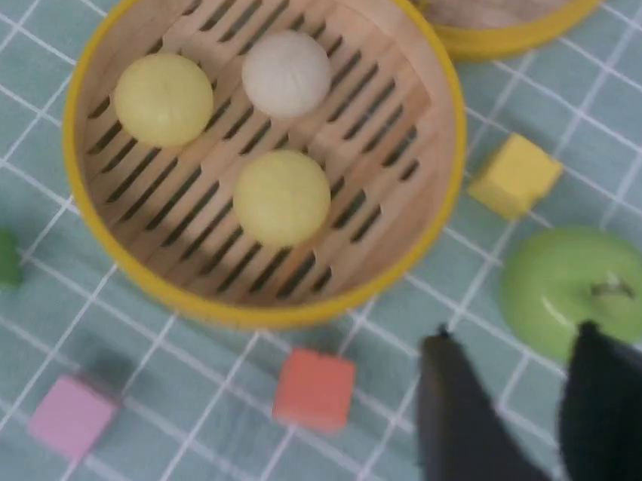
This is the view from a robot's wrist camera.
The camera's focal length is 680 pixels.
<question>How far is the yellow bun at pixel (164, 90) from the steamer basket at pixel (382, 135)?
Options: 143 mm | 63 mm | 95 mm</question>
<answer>143 mm</answer>
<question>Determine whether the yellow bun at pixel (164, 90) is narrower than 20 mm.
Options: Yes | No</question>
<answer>No</answer>
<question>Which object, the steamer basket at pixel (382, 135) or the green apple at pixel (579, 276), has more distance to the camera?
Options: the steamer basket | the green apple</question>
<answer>the steamer basket</answer>
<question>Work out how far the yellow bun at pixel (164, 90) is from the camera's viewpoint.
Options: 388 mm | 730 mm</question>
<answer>388 mm</answer>
